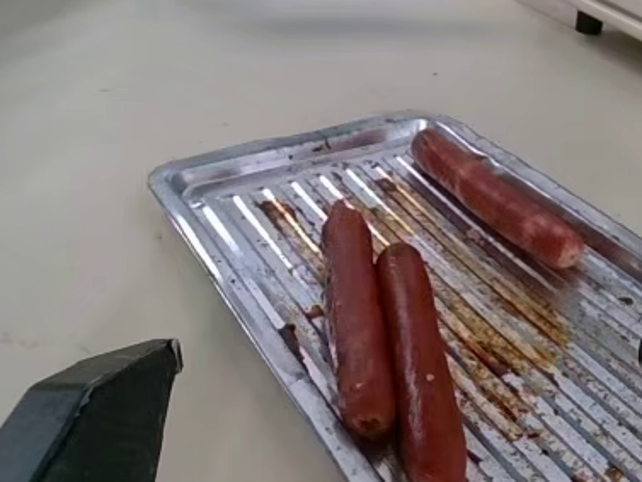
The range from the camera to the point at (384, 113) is 34.7 centimetres.
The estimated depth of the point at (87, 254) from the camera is 24.6 centimetres.
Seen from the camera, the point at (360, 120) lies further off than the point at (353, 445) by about 14.6 centimetres.
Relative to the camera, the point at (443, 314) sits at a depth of 21.9 centimetres.
